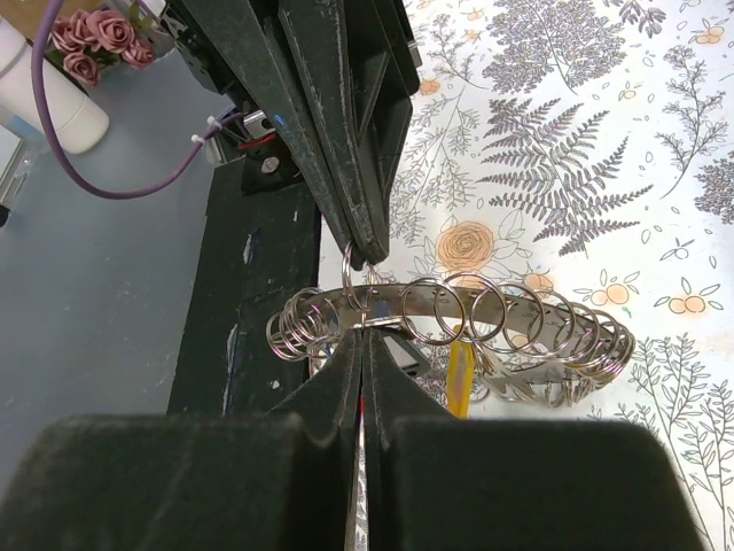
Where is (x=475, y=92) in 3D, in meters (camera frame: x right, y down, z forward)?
(0.090, -0.157, 0.375)

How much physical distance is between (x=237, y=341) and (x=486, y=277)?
194mm

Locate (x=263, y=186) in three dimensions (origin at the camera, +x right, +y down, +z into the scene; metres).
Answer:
(-0.097, -0.088, 0.421)

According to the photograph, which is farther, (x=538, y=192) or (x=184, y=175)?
(x=184, y=175)

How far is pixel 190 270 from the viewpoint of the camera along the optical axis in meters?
0.414

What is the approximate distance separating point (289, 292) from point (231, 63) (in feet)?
0.766

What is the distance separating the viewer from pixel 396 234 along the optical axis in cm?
33.8

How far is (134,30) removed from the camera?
2.104ft

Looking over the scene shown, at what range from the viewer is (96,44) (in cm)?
64.4

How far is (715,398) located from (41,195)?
2.483ft

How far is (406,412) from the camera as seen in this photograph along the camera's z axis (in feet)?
0.262

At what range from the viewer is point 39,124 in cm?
57.6

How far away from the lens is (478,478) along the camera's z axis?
0.101 ft

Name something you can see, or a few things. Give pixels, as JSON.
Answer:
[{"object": "yellow key", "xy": [460, 381]}, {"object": "keyring", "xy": [522, 307]}]

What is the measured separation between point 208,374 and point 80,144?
457 millimetres

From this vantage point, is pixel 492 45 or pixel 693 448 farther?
pixel 492 45

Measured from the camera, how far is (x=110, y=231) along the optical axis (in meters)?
0.502

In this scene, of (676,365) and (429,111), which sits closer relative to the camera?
(676,365)
